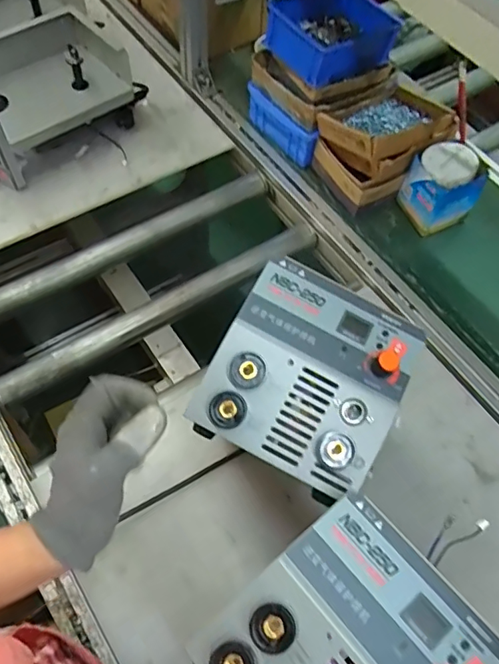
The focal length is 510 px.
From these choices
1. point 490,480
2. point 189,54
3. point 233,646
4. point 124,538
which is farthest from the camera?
point 189,54

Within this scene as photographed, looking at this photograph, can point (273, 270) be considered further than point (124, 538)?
No

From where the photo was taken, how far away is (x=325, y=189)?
930 millimetres

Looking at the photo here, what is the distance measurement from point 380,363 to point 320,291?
85mm

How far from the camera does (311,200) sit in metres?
0.93

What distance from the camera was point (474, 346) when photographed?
793 millimetres

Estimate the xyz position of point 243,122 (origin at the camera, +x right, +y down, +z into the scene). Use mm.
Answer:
(-14, -415, 1040)

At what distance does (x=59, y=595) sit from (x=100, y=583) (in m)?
0.05

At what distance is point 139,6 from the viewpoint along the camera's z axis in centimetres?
117.3

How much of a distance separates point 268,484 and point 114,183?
1.959ft

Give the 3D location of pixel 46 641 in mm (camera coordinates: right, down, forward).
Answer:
(-186, 283, 440)

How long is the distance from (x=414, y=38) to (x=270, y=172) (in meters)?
0.50

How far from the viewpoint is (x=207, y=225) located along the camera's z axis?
1301mm

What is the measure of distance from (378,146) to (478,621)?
0.67 m

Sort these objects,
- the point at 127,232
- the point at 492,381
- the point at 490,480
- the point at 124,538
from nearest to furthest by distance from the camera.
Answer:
1. the point at 124,538
2. the point at 490,480
3. the point at 492,381
4. the point at 127,232

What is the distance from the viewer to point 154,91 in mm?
1040

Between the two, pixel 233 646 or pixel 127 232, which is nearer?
pixel 233 646

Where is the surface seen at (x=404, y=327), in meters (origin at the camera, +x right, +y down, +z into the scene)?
(0.136, -0.003, 0.452)

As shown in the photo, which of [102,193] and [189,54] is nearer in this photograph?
[102,193]

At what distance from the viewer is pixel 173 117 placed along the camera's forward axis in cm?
103.3

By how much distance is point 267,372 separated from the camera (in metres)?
0.41

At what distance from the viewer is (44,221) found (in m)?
0.87

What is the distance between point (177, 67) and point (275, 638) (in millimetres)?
1049
